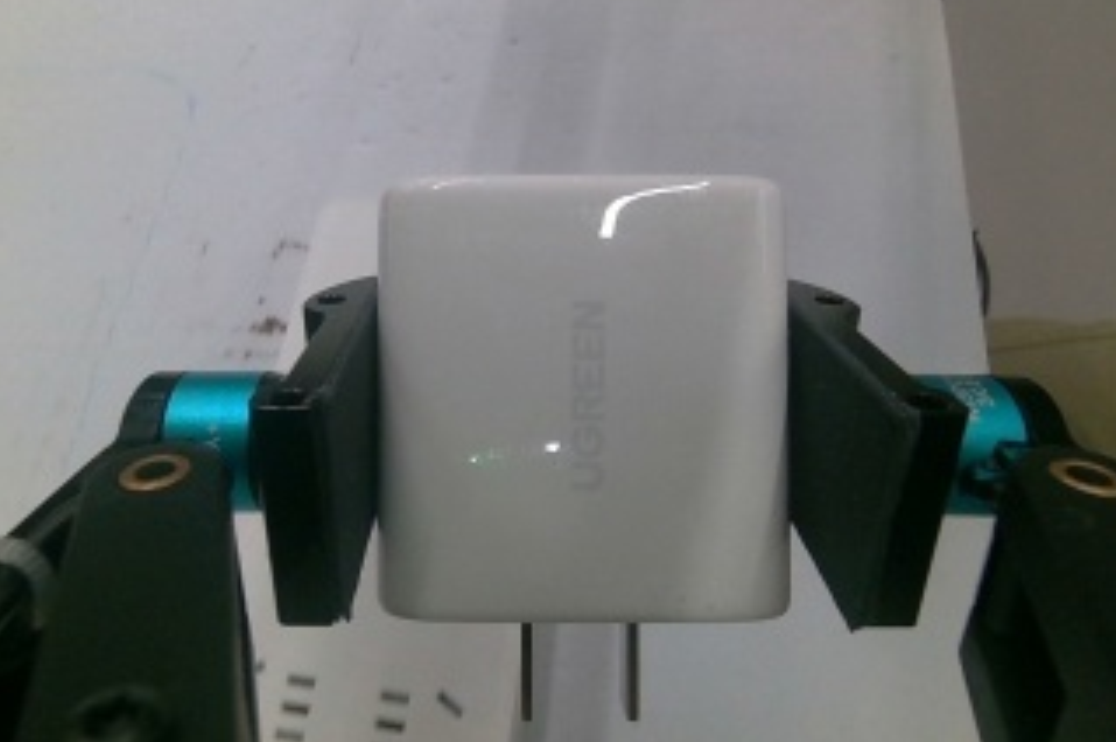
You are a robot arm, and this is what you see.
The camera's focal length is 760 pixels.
Input: Please work out how wide the white UGREEN charger is. Tell me briefly.
Output: 4.6 centimetres, roughly.
Input: How far does the camera sit from the white UGREEN charger? Tell me briefly.
Output: The white UGREEN charger sits about 8.3 centimetres away.
